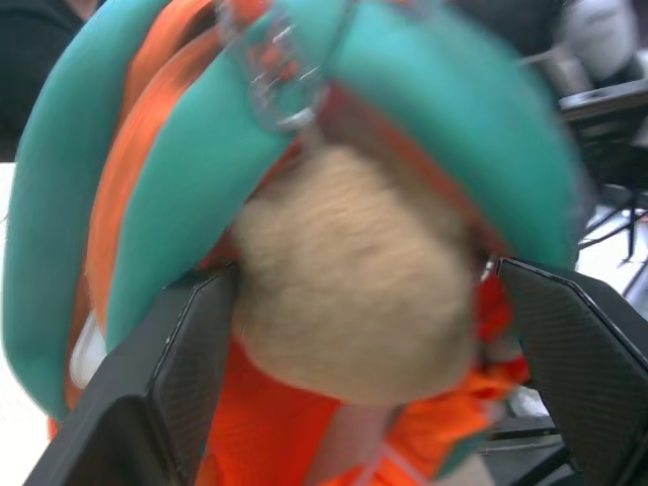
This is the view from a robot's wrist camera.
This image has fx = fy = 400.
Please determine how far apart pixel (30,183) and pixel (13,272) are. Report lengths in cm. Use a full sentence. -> Pixel (13,272) lies at a distance from pixel (30,183) of about 2.4 cm.
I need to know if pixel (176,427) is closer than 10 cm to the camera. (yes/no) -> Yes.
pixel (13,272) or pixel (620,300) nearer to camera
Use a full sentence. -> For pixel (13,272) versus pixel (620,300), closer to the camera is pixel (620,300).
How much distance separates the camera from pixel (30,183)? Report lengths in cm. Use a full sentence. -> Looking through the camera, pixel (30,183) is about 9.5 cm away.
